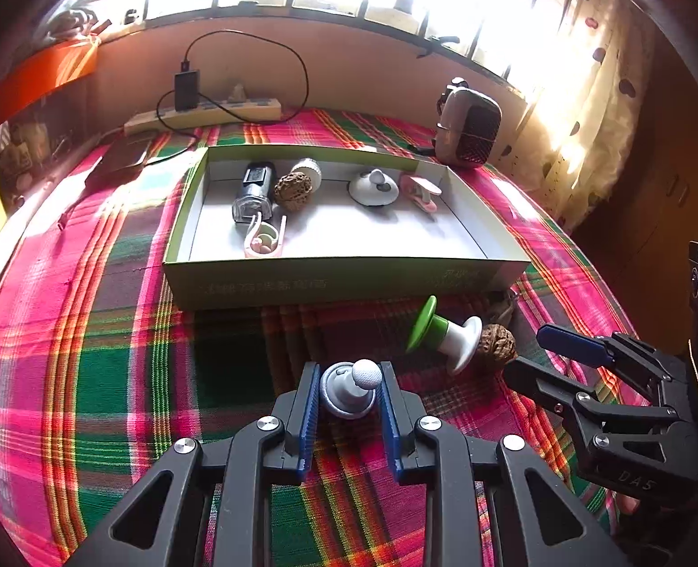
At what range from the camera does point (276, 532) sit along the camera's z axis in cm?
7.4

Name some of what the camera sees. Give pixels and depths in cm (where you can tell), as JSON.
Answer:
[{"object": "grey dome-shaped knob", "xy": [373, 188], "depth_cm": 22.9}, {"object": "plaid tablecloth", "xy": [121, 354], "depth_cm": 10.5}, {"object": "clear-and-black cylinder", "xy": [255, 192]}, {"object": "green box", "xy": [346, 282], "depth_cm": 14.6}, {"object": "pink clip", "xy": [265, 237], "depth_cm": 16.1}]

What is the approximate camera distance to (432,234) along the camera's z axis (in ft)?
0.76

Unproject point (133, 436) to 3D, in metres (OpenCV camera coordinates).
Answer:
(-0.098, 0.068, 0.082)

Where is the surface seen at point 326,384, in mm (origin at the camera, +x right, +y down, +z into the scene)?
(-9, 43, 113)

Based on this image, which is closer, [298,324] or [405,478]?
[405,478]

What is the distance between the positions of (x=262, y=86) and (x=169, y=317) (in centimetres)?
49.3

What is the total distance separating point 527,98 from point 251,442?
37.34 inches

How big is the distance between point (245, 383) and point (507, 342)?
0.466 ft

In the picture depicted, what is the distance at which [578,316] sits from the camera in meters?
0.22

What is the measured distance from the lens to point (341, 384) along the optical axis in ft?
0.35

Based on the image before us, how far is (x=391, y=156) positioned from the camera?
24.9cm

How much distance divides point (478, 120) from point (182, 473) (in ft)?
1.55

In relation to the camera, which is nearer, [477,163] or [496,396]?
[496,396]

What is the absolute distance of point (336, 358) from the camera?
5.36 inches

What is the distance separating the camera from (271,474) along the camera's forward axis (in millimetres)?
62

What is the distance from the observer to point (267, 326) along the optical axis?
0.14 metres
